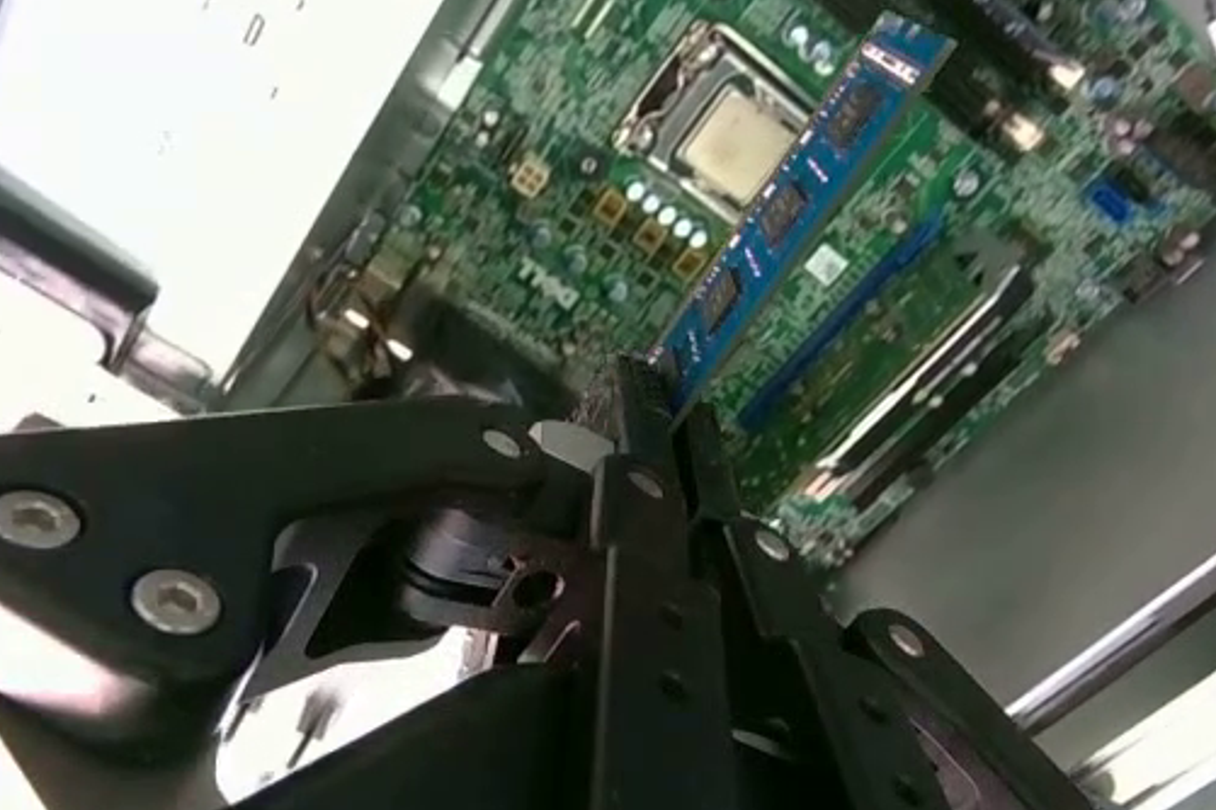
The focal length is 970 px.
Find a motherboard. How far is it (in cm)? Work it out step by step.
Location: (1030, 195)
Edge pixels: (505, 24), (1092, 326)
Span in the image = √((1092 - 505)² + (326 - 24)²) = 660 px
True span ≈ 24.8 cm
Depth = focal length · true span / span in the image = 970 · 24.8 / 660 = 36.4 cm
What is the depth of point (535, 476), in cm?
11.5
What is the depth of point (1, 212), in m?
0.22
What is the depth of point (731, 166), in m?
0.34
